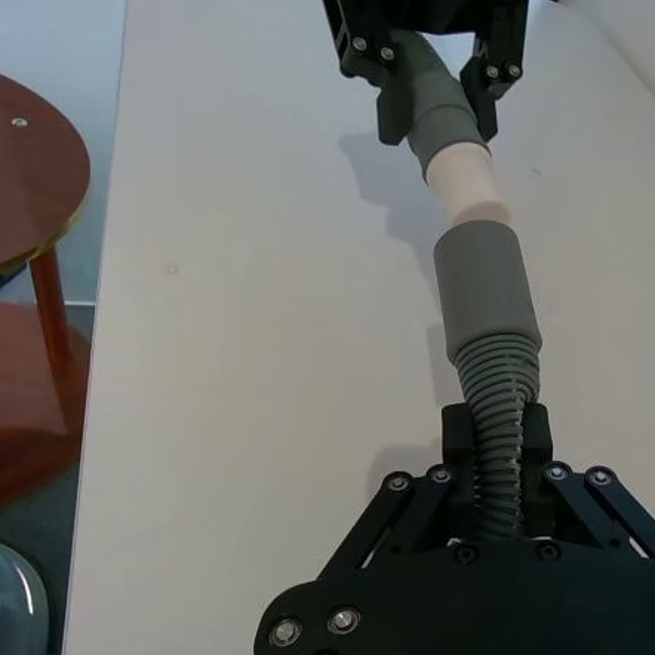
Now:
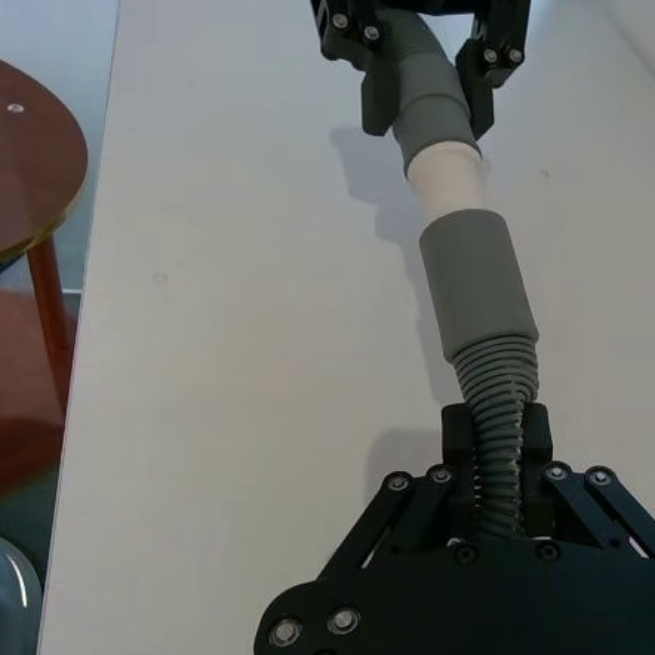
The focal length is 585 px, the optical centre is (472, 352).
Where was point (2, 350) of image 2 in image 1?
[4, 361]
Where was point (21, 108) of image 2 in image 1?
[24, 122]
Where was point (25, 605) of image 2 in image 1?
[32, 612]
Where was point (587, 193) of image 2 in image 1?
[585, 194]
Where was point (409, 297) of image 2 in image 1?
[417, 295]
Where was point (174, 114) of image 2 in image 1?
[183, 122]
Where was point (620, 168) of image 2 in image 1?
[617, 169]
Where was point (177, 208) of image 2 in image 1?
[189, 211]
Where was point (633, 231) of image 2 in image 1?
[631, 230]
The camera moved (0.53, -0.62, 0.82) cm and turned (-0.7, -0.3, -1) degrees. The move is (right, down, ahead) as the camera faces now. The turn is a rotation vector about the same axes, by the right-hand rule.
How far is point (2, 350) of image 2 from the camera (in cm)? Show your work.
Same point in image 1: (4, 361)
Lens distortion: too large to triangulate
Depth ≈ 100.6 cm
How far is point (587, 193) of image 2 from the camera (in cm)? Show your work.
Same point in image 1: (585, 194)
Lens distortion: small
Corrected for the turn = (585, 194) rotated by (0.7, 0.3, 1) degrees = (591, 188)
Parallax in y = 188 − 193 = -5 px, too small to triangulate
Depth ≈ 46.6 cm
